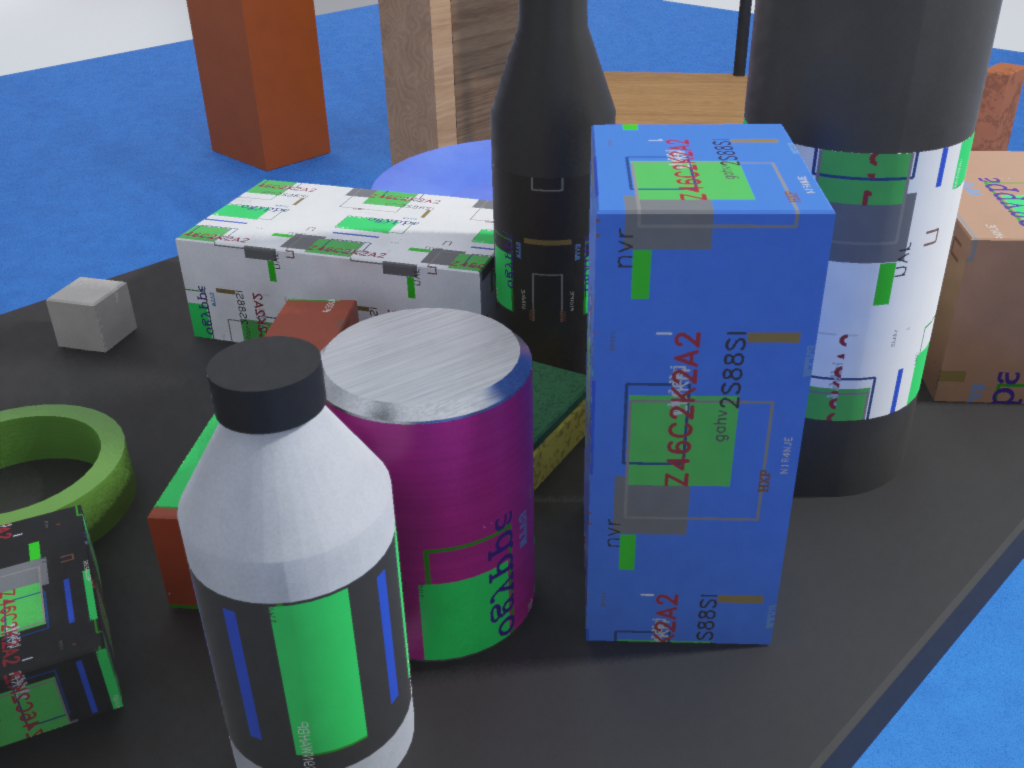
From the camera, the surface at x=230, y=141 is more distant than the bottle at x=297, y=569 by 309.7 cm.
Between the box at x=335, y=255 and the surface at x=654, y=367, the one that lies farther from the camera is the box at x=335, y=255.
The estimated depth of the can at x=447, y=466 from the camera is 32.1 cm.
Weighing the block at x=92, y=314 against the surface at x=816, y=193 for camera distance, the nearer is the surface at x=816, y=193.
